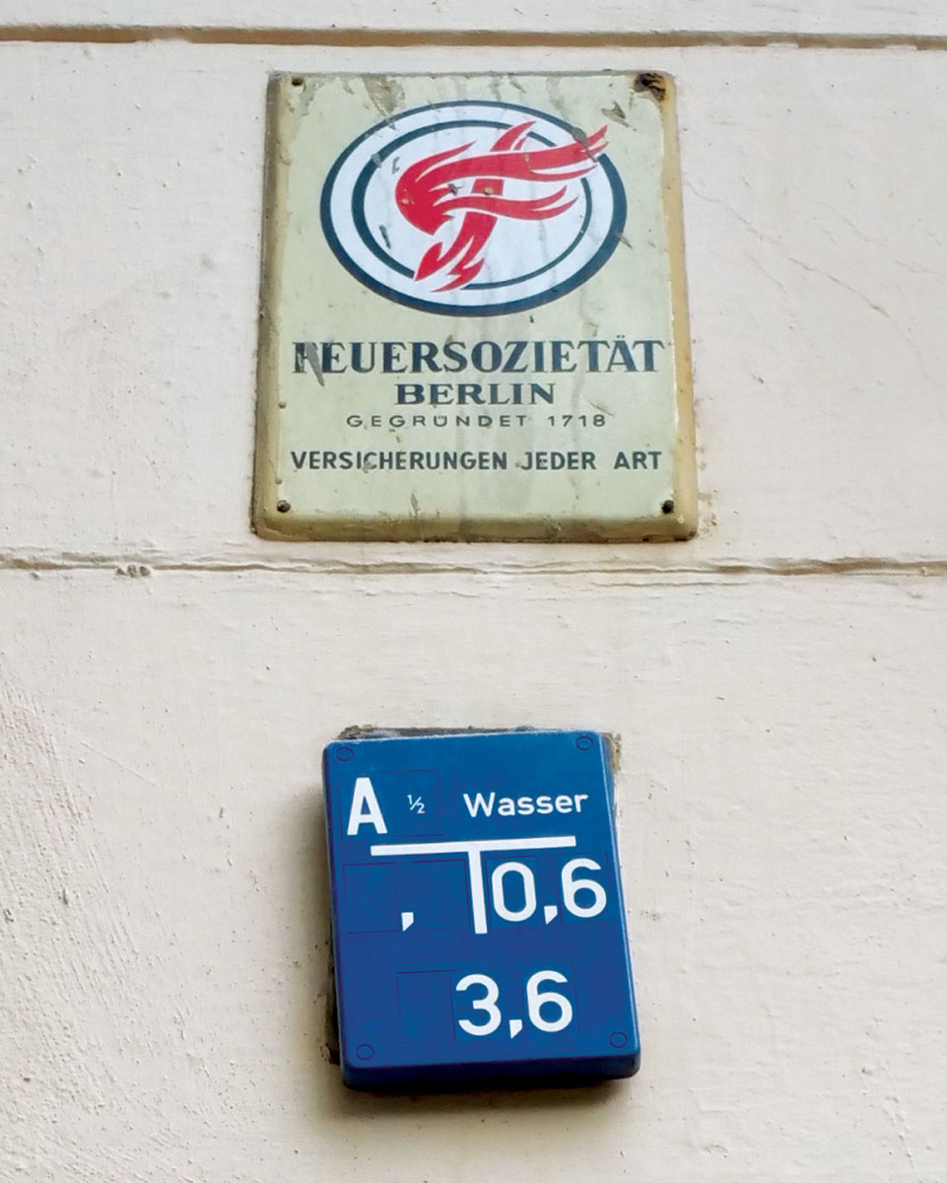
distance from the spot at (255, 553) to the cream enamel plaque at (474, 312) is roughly 16.1 centimetres
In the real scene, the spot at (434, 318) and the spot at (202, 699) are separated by 21.9 centimetres, point to point.
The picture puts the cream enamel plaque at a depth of 111.1 centimetres.
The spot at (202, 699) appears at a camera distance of 102.8 centimetres.
